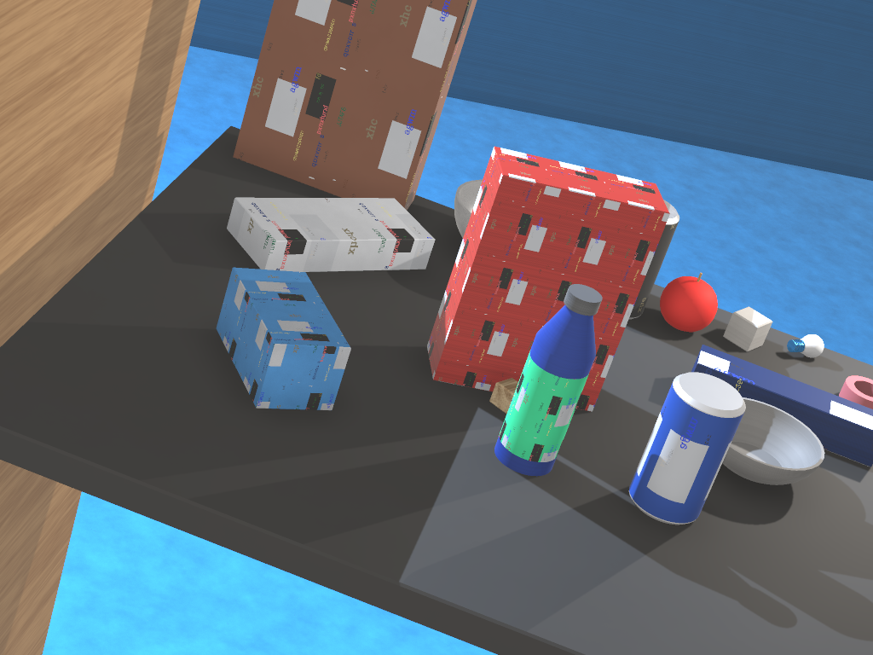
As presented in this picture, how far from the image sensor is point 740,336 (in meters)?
1.940

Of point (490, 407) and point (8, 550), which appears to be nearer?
point (490, 407)

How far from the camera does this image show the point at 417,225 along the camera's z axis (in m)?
1.885

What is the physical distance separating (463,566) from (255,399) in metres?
0.246

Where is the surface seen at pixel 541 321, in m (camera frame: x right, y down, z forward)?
(0.096, -0.006, 1.672)

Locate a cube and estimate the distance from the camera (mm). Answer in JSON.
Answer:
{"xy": [748, 328], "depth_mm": 1932}

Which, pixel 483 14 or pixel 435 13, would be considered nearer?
pixel 435 13

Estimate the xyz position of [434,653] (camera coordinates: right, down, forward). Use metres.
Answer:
(-0.003, 0.515, 2.883)

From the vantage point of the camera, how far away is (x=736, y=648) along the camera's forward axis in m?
1.463

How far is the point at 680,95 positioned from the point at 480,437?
3.645 metres

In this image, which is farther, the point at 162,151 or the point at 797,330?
the point at 797,330

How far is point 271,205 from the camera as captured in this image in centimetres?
182.6

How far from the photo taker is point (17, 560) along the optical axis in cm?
214.2

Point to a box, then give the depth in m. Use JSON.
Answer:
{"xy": [800, 401], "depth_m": 1.787}

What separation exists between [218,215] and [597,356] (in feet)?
1.402

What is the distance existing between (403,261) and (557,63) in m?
3.233

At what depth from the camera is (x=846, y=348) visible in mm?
4334

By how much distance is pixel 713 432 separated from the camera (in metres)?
1.547

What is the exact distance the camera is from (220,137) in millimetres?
2022
